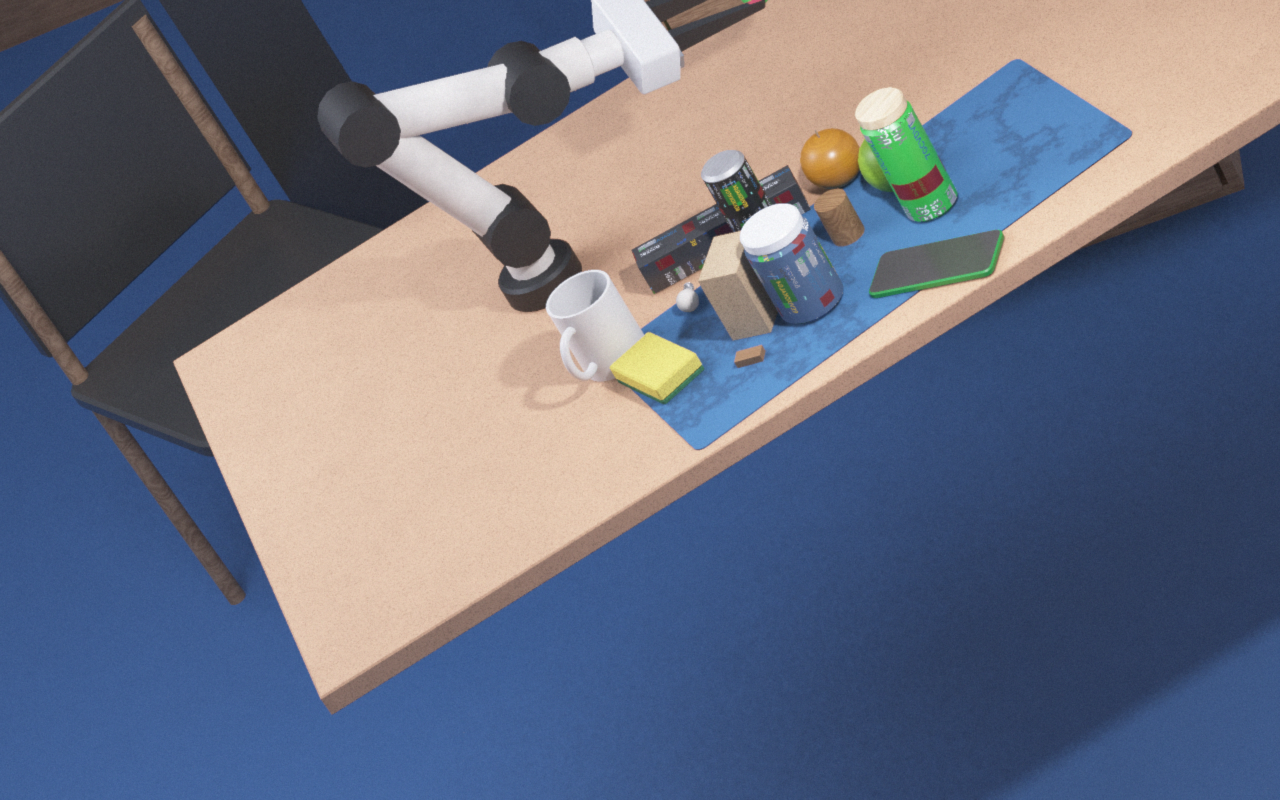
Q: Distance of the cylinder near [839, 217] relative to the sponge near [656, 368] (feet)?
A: 0.9 feet
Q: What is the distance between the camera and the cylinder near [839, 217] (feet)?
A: 14.5 feet
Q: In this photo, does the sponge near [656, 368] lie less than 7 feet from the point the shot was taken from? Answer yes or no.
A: no
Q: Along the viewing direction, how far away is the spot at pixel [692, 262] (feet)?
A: 14.9 feet
